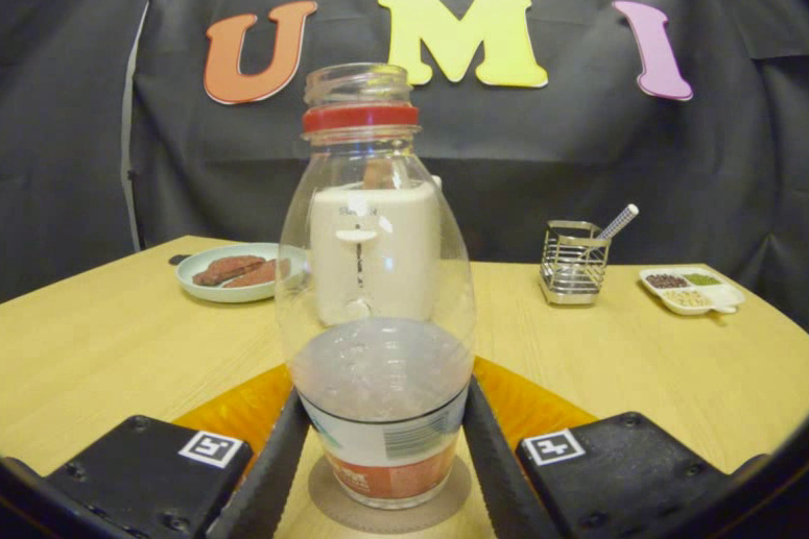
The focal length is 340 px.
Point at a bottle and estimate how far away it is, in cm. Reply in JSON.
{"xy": [376, 297], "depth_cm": 8.5}
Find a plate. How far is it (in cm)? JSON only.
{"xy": [194, 264], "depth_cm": 48.1}
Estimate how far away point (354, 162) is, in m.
0.088
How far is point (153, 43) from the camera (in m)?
0.760
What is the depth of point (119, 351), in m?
0.249
